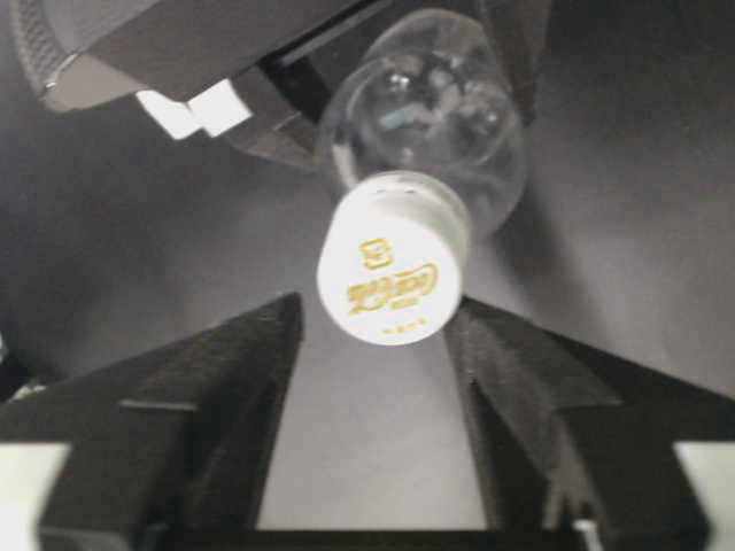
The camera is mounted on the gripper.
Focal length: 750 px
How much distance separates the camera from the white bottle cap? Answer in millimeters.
154
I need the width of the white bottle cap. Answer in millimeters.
30
